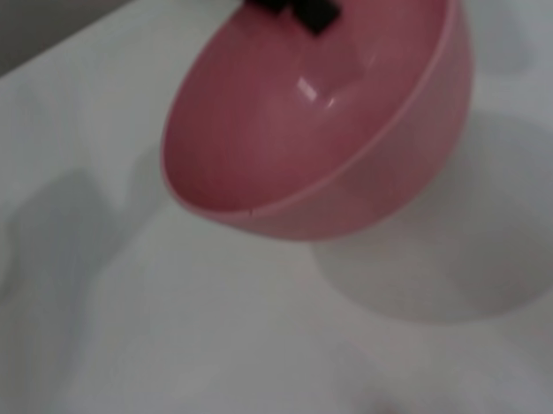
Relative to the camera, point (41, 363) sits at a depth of 329 mm.
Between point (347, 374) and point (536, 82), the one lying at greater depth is point (536, 82).
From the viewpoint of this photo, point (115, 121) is 460 mm away.
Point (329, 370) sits 266 mm from the camera.
